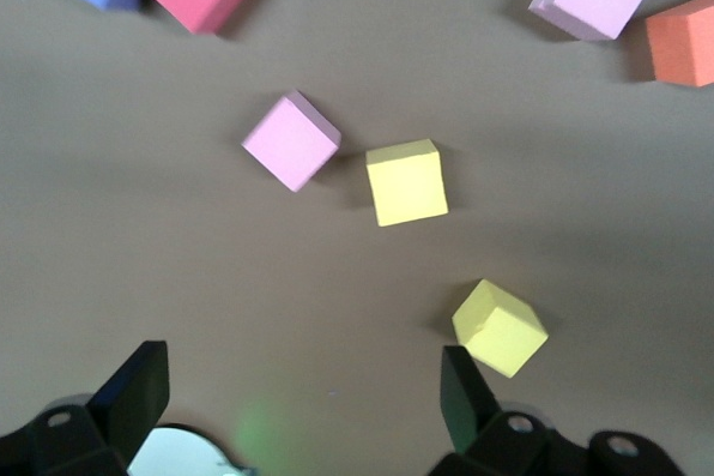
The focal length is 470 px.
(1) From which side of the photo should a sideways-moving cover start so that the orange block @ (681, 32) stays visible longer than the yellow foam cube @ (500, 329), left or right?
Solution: left
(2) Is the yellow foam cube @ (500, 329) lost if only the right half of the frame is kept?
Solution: no
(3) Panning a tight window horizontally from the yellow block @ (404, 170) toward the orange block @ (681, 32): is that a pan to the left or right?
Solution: right
